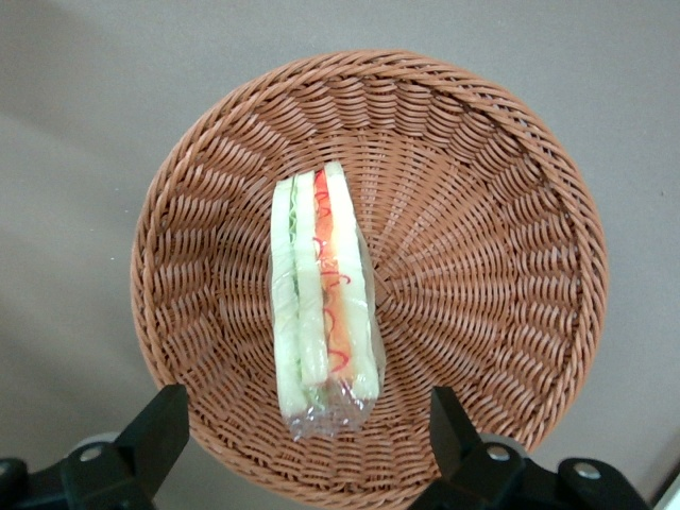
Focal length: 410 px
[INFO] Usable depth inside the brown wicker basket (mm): 46 mm
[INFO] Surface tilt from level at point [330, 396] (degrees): 2 degrees
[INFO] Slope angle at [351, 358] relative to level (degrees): 35 degrees
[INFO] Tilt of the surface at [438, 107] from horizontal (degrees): 63 degrees
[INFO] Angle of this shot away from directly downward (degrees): 10 degrees
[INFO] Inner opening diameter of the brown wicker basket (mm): 270 mm
